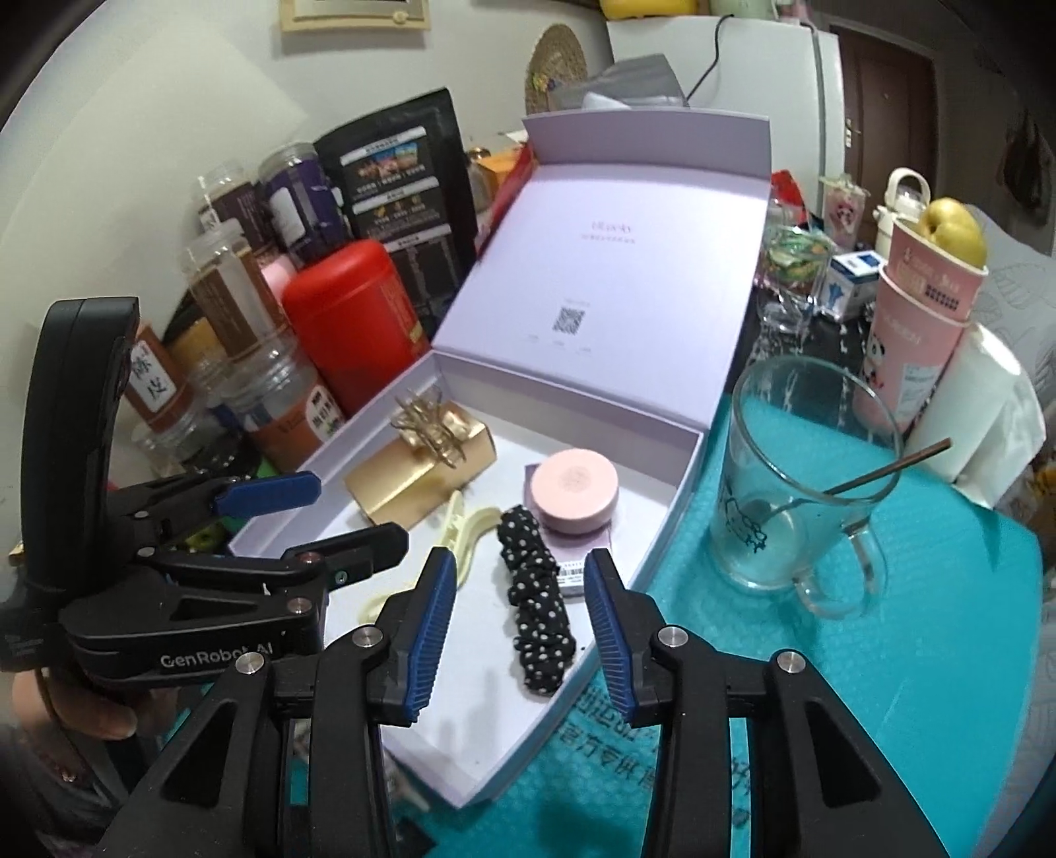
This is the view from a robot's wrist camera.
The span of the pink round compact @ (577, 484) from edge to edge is 4.9 cm.
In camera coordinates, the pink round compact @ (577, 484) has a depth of 22.6 cm.
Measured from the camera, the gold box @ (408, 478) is 25.3 cm away.
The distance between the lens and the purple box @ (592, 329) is 25.6 cm.
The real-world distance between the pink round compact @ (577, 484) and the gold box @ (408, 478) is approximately 10.7 cm.
